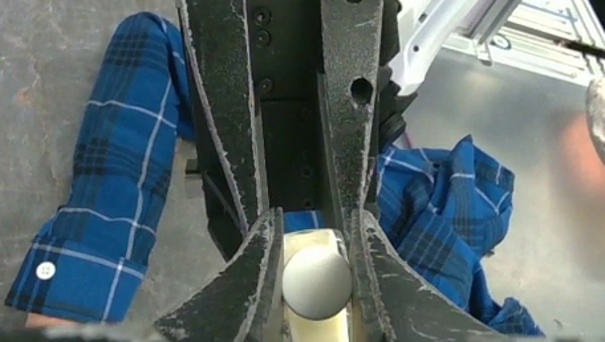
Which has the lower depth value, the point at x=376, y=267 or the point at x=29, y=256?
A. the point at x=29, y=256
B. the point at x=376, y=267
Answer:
B. the point at x=376, y=267
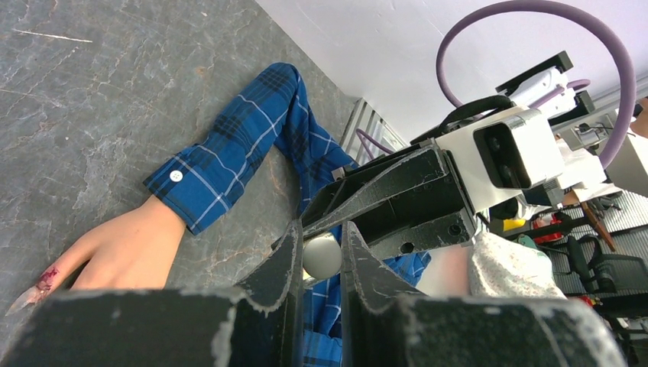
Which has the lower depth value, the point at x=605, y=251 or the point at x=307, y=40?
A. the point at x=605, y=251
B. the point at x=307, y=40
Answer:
B. the point at x=307, y=40
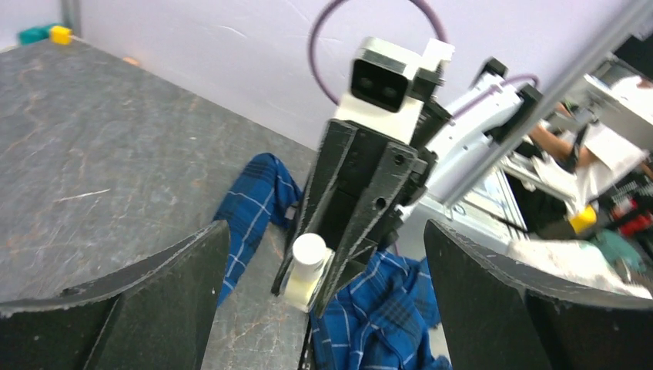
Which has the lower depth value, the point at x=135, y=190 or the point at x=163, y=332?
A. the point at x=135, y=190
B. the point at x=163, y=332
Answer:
B. the point at x=163, y=332
